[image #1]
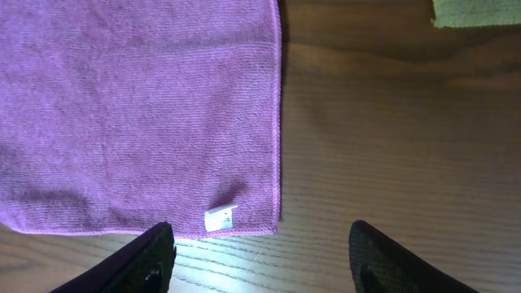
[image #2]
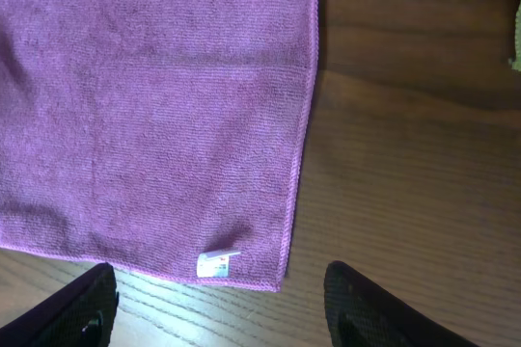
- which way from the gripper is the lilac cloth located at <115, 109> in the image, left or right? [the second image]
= left
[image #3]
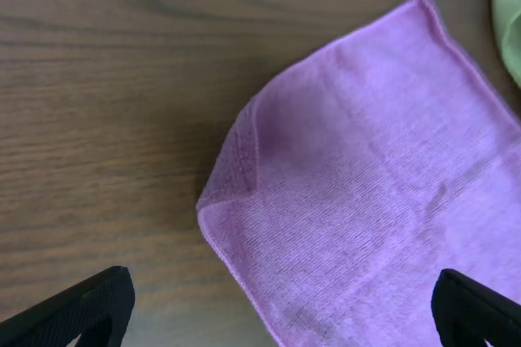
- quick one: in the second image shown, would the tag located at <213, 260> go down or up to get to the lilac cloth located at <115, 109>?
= up
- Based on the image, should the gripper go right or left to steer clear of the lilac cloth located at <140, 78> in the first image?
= right
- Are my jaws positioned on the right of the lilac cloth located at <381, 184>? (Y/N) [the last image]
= N
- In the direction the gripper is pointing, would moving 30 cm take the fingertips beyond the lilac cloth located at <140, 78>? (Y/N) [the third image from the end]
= Y
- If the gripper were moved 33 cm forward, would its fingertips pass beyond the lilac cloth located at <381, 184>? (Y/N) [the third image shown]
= Y
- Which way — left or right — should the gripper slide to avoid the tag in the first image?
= right
